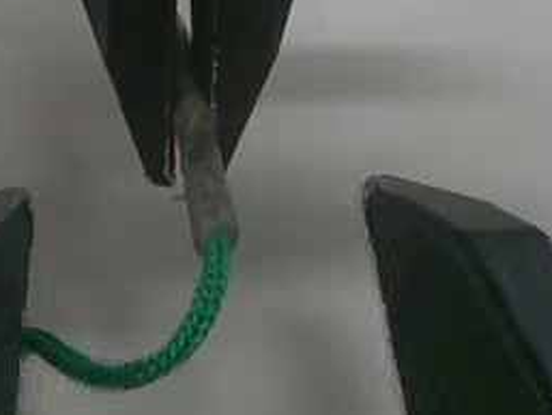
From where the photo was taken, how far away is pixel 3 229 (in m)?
0.078

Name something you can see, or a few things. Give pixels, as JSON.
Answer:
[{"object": "lace", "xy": [134, 375]}]

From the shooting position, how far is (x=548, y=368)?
2.63 inches

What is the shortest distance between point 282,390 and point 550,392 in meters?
0.054

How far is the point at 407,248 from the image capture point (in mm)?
88

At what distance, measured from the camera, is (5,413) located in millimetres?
78

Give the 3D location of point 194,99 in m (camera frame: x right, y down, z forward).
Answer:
(-0.010, -0.013, 0.099)

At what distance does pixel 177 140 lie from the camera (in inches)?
3.93

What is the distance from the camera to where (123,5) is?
9.2 cm

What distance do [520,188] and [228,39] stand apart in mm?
68

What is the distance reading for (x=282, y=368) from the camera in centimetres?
11.7

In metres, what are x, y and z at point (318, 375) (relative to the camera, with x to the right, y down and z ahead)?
(0.005, 0.022, 0.117)

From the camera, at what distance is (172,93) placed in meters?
0.098
